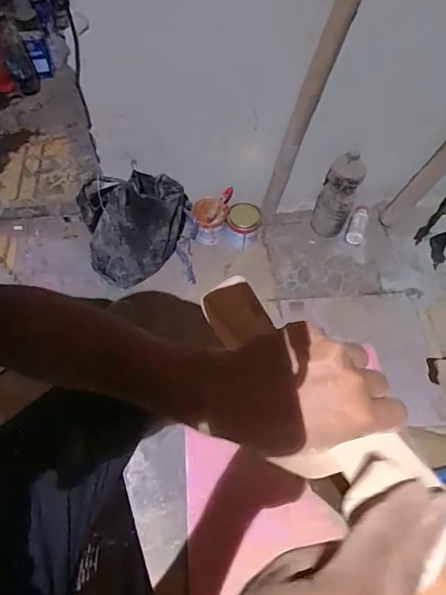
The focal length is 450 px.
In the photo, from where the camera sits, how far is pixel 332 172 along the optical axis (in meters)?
1.267

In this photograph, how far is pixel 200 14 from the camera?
907 mm

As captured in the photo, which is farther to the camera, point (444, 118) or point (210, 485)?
point (444, 118)

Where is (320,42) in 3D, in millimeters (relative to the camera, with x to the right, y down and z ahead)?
(216, -568, 991)

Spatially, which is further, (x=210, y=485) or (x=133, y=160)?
(x=133, y=160)

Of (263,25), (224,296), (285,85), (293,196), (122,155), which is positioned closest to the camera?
(224,296)

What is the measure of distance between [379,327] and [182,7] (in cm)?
96.0

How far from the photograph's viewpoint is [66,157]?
5.258ft

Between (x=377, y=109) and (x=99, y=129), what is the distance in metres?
0.769

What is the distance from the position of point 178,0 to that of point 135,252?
24.37 inches

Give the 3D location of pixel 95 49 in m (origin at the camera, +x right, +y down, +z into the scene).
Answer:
(-0.301, -0.585, 1.023)

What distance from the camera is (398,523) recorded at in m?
0.264

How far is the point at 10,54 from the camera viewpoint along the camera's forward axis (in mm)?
1619

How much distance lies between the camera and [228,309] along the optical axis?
0.434 meters

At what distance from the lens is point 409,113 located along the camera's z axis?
124.4 cm

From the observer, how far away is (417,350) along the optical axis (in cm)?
125.9

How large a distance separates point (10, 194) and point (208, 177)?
28.39 inches

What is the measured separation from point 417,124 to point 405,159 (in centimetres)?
11.1

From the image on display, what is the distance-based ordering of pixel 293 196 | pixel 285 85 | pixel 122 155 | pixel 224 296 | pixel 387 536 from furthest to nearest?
pixel 293 196 → pixel 122 155 → pixel 285 85 → pixel 224 296 → pixel 387 536

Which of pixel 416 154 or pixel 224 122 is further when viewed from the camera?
pixel 416 154

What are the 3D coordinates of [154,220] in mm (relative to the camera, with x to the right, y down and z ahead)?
(-184, -206, 1177)

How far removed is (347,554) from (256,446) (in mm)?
79

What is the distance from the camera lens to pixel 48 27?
173.3 cm
